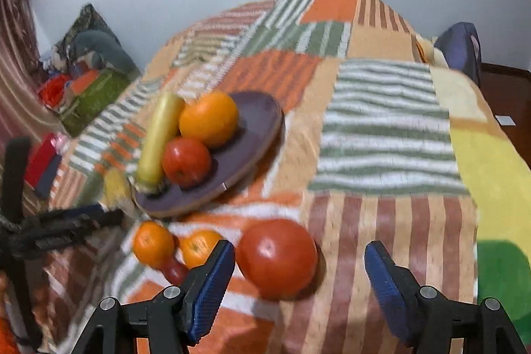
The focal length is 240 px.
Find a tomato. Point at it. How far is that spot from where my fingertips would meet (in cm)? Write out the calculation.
Where the fingertips would meet: pixel (300, 252), depth ~ 12.9 cm
Tomato: pixel (276, 254), depth ~ 12.2 cm
Ahead = object depth - fingertip depth = 12.2 - 12.9 = -0.7 cm
Right of the fingertips ~ -1.3 cm
Down from the fingertips ~ -0.1 cm
Distance = sqrt(ahead**2 + right**2 + down**2) = sqrt((-0.7)**2 + (-1.3)**2 + (-0.1)**2) = 1.5 cm
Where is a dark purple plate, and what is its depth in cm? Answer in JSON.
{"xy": [261, 115], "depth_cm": 24.6}
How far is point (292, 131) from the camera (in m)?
0.229
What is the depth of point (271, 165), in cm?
21.3
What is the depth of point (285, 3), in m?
0.476
